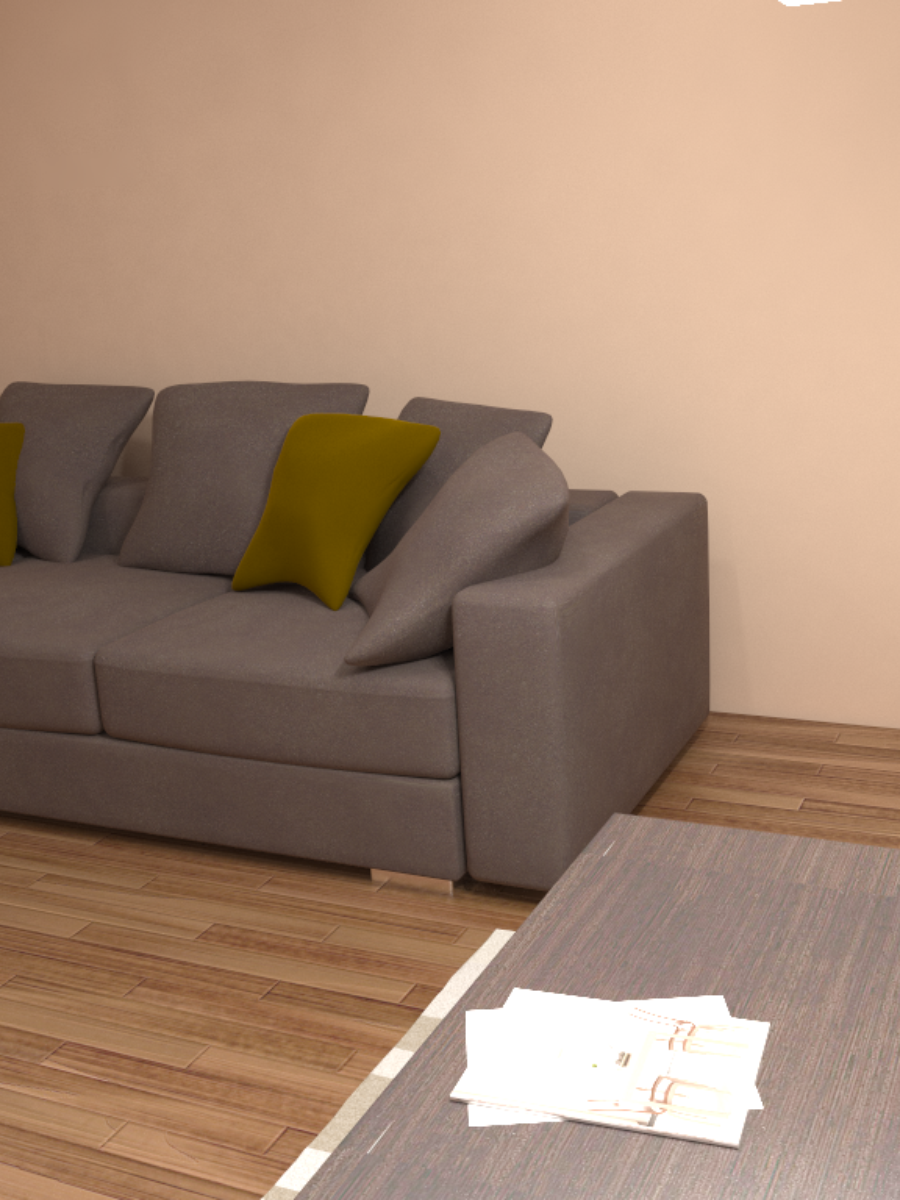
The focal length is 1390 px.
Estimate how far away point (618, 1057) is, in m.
1.668
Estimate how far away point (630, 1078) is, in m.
1.651
